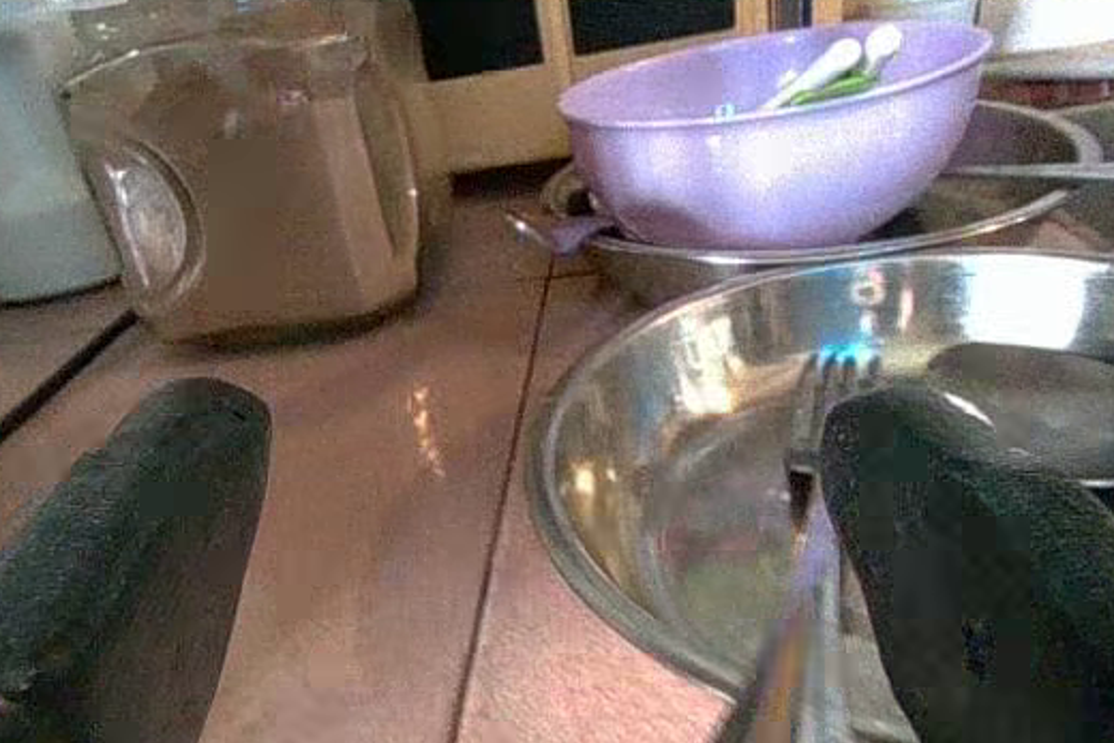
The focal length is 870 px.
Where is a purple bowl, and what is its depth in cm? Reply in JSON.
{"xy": [793, 176], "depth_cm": 25.9}
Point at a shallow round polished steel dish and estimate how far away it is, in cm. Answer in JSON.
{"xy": [660, 437], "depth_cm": 21.7}
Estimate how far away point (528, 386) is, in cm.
27.3
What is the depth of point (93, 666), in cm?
6.0
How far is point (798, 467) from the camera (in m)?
0.199
